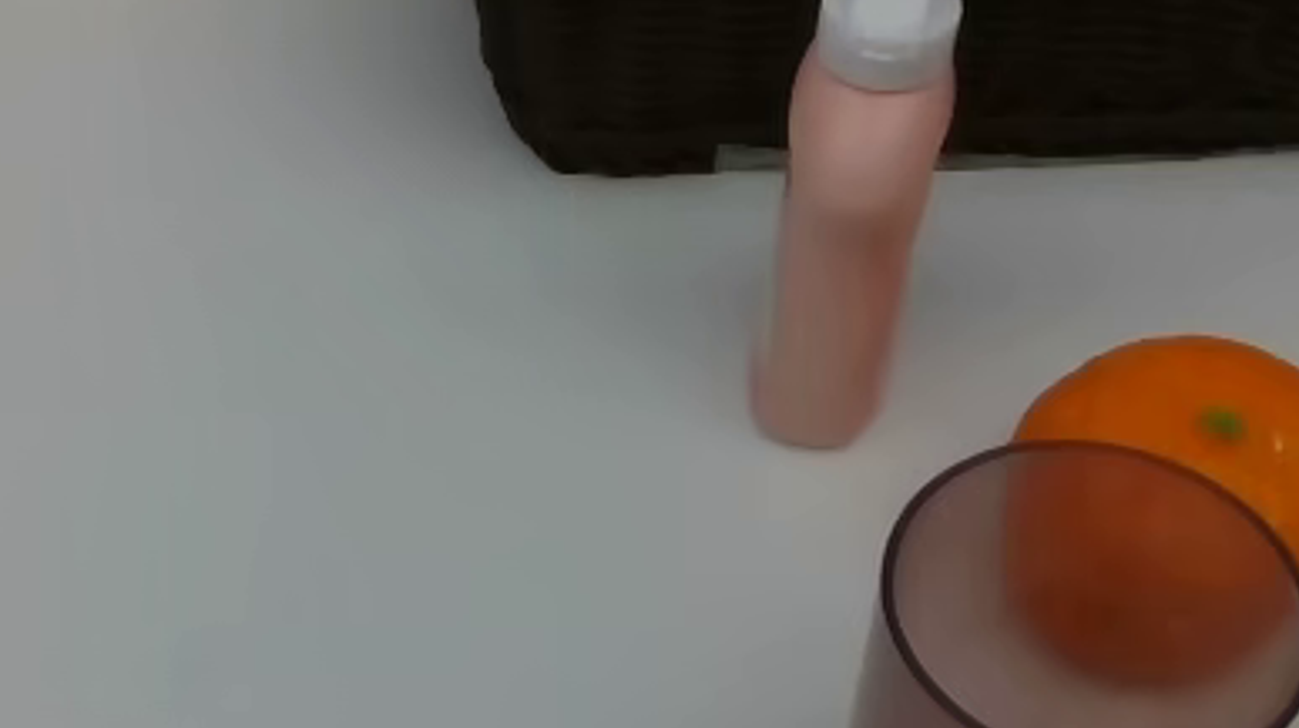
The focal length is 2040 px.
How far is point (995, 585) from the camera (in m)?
0.37
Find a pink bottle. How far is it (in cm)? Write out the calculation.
Position in the image: (877, 78)
Endpoints: (791, 169), (925, 203)
Apparent size = √((925 - 791)² + (203 - 169)²) = 138 px
Physical size ≈ 2.9 cm
Distance from the camera = focal length · physical size / apparent size = 2040 · 2.9 / 138 = 42.9 cm
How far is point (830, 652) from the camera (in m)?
0.45
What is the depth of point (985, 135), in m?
0.54
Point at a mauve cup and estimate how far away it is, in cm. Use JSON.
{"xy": [1092, 655], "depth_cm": 37.9}
